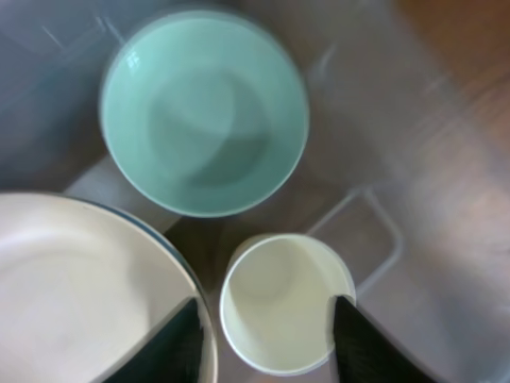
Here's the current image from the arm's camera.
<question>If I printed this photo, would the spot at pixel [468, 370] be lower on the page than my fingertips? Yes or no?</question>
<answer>yes</answer>
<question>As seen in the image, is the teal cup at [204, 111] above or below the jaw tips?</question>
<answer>above</answer>
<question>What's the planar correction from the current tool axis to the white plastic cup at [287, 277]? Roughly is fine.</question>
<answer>right: 13 millimeters / down: 113 millimeters</answer>
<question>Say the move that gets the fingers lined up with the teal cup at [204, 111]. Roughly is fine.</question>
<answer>left: 49 millimeters / up: 13 millimeters</answer>
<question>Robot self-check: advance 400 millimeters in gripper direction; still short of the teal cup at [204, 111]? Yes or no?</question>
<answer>no</answer>
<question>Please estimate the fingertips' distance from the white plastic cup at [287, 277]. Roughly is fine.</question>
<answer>around 188 millimeters</answer>
